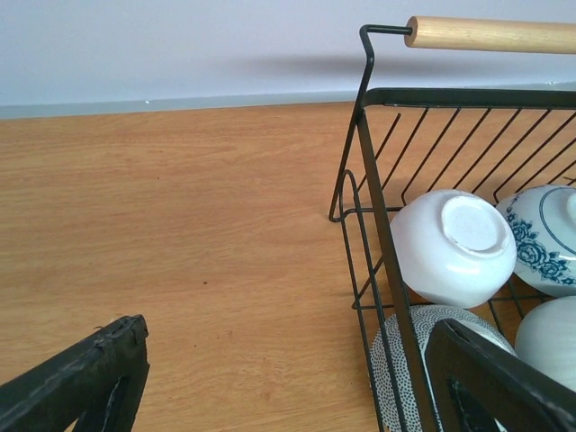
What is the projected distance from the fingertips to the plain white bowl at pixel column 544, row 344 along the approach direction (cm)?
It's 13.0 centimetres.
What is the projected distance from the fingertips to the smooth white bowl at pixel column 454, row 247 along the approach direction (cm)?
It's 17.2 centimetres.
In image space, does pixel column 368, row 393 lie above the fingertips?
No.
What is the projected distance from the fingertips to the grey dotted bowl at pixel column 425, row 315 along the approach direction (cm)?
It's 13.3 centimetres.
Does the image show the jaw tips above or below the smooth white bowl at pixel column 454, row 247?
In the image, the jaw tips are below the smooth white bowl at pixel column 454, row 247.
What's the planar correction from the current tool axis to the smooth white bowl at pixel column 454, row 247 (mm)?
Move the gripper 133 millimetres right and 75 millimetres down.
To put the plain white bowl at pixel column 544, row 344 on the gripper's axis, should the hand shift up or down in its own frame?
To aim directly at the plain white bowl at pixel column 544, row 344, the end effector must shift, in its own frame, down.
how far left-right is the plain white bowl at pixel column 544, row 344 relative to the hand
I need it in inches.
Around 7.8 inches right.
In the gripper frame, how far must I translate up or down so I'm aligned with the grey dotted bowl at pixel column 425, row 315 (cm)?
The gripper's vertical error to the grey dotted bowl at pixel column 425, row 315, expressed in its own frame, is 11.1 centimetres down.
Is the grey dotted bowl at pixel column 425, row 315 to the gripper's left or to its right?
My answer: right.
